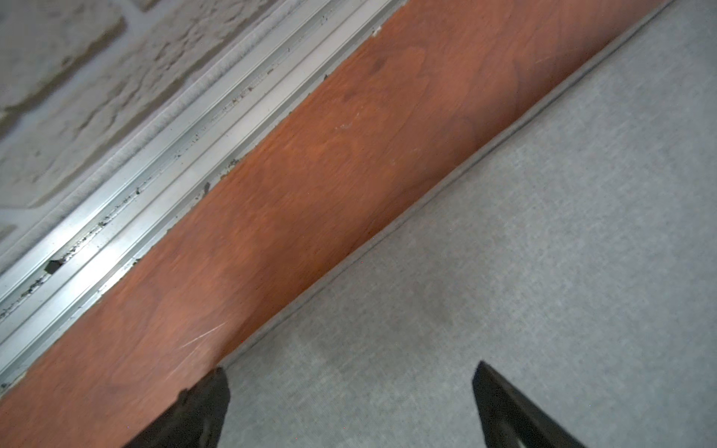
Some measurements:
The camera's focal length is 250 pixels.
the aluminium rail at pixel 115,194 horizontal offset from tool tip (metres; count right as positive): -0.13
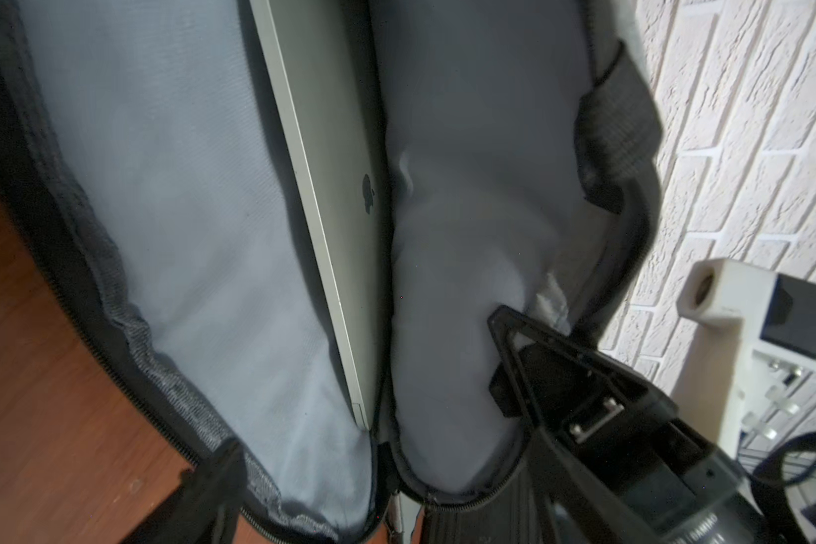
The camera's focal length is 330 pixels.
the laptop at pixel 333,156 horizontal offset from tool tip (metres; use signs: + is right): -0.04
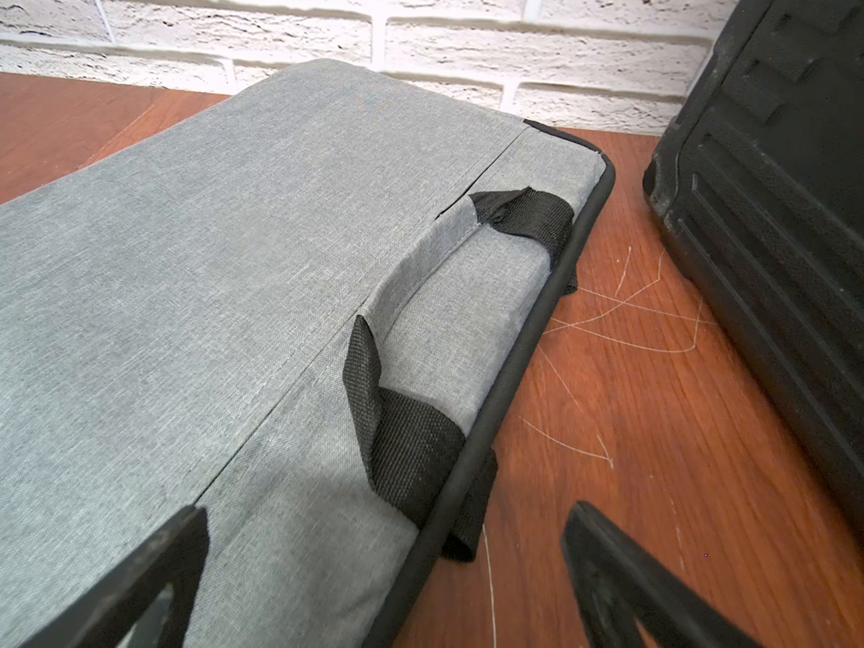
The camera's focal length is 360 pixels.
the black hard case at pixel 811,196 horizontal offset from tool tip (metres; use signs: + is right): 0.18
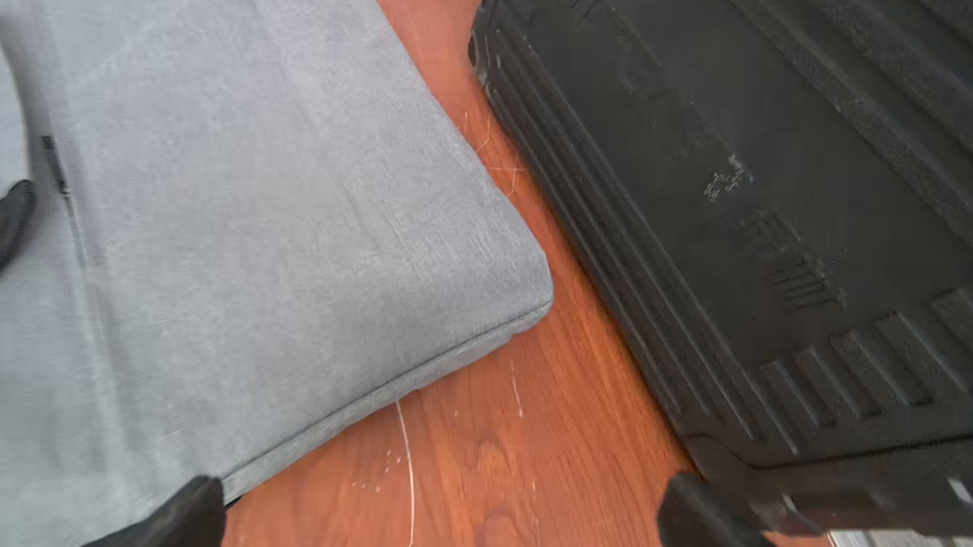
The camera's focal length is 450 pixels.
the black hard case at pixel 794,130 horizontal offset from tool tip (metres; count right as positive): 0.13
